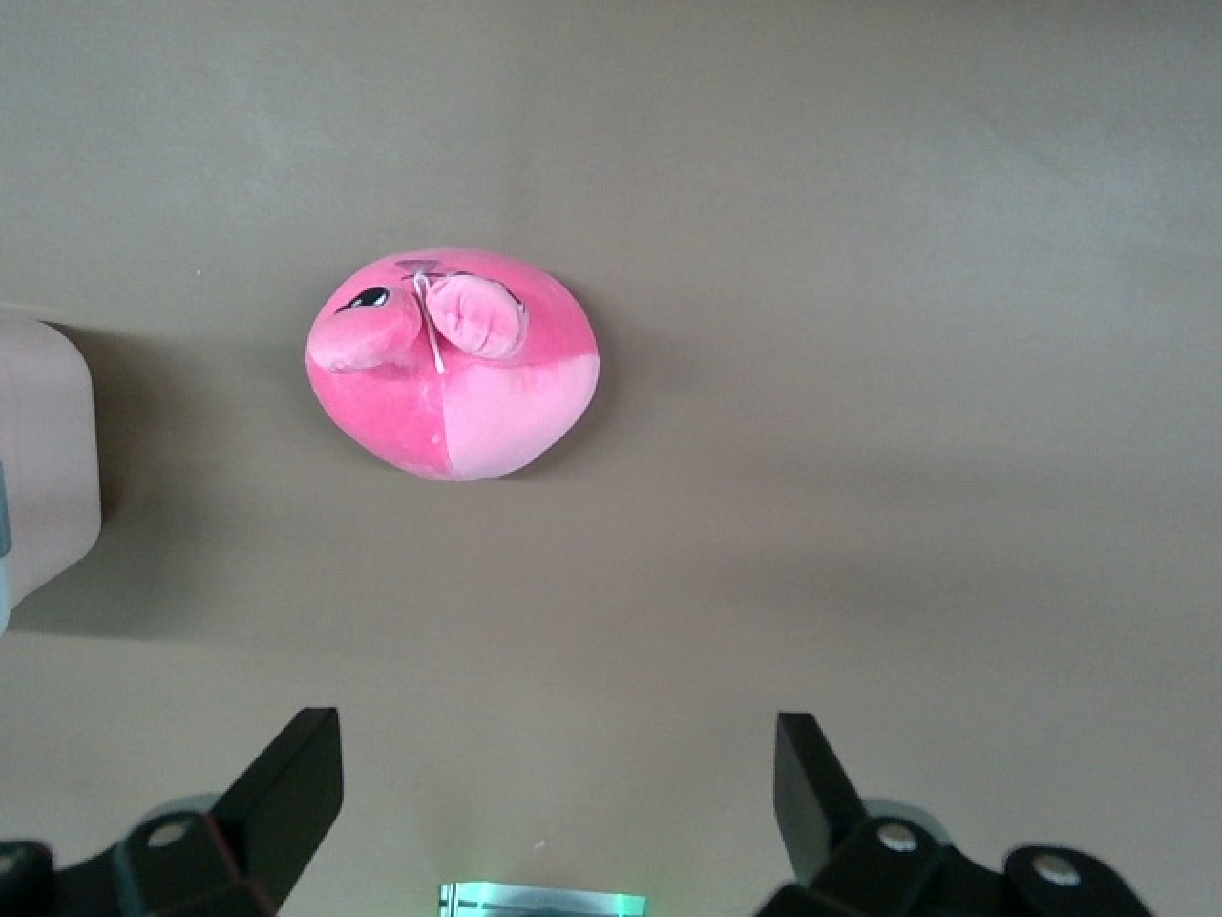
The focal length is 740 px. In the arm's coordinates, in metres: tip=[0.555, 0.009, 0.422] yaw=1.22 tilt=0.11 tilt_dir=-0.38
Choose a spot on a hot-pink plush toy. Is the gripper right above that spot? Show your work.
Hot-pink plush toy: pixel (451, 358)
Going straight down, the gripper lands at: (597, 419)
Offset right in the image ≈ -0.080 m
Offset up in the image ≈ 0.059 m
Image right, in the arm's axes = (cos(yaw), sin(yaw)) = (cos(1.22), sin(1.22)) = (0.344, 0.939)
Image up, in the arm's axes = (-sin(yaw), cos(yaw)) = (-0.939, 0.344)
Move = offset right × image right + offset up × image up = -0.080 × (0.344, 0.939) + 0.059 × (-0.939, 0.344) = (-0.083, -0.055) m
Goal = tip + move = (0.555, 0.009) + (-0.083, -0.055) = (0.472, -0.046) m
Distance to move = √((-0.083)² + (-0.055)²) = 0.100 m
Lined up (within 0.02 m)? 0.100 ≥ 0.02, so no
